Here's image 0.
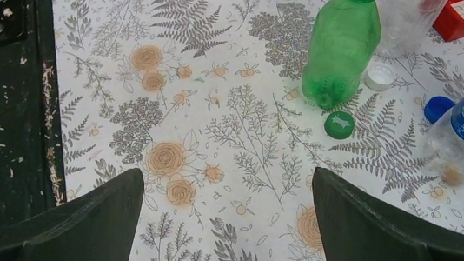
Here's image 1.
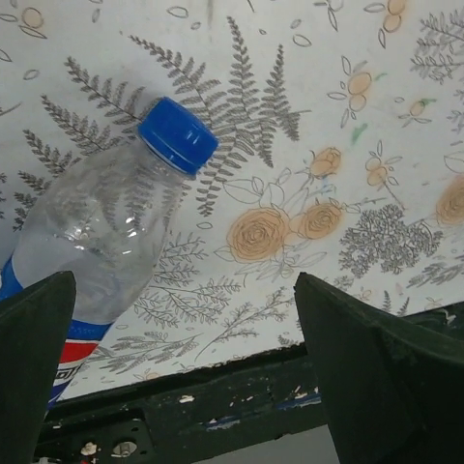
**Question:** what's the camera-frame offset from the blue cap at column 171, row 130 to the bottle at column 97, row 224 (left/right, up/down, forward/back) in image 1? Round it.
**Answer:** 3 cm left, then 4 cm down, then 2 cm forward.

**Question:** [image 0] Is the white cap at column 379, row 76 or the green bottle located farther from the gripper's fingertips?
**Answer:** The white cap.

